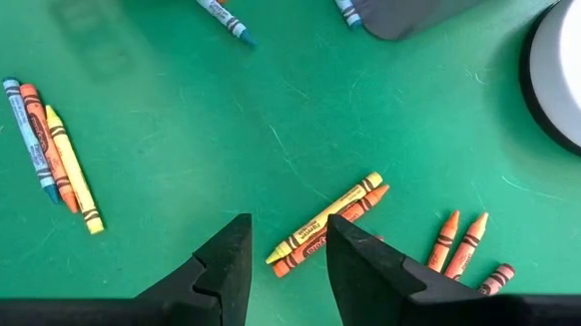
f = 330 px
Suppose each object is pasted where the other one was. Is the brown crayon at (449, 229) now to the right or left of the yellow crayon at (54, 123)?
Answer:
left
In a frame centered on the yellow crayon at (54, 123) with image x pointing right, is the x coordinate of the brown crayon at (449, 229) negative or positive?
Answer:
positive
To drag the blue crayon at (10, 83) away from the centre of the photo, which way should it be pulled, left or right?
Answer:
left
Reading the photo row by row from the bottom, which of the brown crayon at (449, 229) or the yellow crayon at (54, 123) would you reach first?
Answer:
the brown crayon
